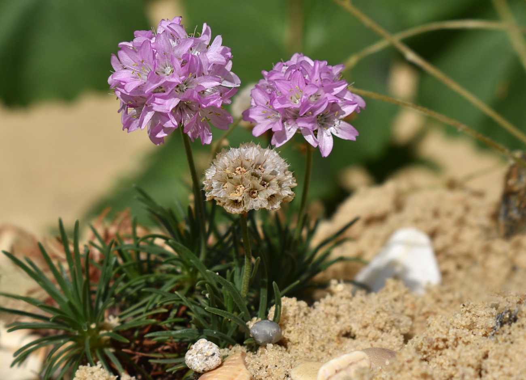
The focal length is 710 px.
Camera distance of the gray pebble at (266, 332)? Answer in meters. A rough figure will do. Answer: Approximately 0.11 m.
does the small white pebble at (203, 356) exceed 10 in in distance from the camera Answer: no
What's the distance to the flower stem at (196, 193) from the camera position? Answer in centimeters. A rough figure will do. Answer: I'd say 12 cm.
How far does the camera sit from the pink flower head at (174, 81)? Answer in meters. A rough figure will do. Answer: Somewhere near 0.10 m.
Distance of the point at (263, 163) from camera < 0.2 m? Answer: yes
